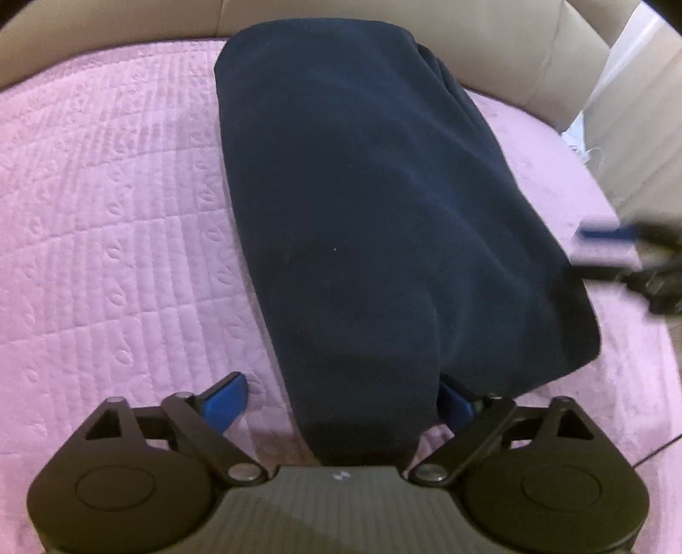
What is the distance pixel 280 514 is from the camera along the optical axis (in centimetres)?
4.5

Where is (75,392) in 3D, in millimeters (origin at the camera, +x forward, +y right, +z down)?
(114, -133, 48)

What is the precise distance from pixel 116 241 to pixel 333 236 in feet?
0.430

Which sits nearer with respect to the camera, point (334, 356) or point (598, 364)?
point (334, 356)

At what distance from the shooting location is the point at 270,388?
14.9 centimetres

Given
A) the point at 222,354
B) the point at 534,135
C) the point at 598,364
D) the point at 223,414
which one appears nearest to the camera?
the point at 223,414

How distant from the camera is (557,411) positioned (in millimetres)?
69

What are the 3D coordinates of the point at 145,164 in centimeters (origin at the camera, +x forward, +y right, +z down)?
(17.7, -13.5, -9.4)

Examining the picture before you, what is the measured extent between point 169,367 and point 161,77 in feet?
0.911

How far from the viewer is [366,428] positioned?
10.3 centimetres

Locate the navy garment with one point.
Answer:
[375, 213]

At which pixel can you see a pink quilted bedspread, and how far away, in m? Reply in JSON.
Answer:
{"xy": [111, 239], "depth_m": 0.150}

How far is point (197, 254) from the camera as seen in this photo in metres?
0.166

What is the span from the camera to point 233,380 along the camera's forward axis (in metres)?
0.116

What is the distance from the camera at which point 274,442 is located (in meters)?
0.140

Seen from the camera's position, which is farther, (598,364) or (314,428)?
(598,364)

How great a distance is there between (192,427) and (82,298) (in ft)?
0.402

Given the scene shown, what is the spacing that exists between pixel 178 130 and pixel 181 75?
9.8 centimetres

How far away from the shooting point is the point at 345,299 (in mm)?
111
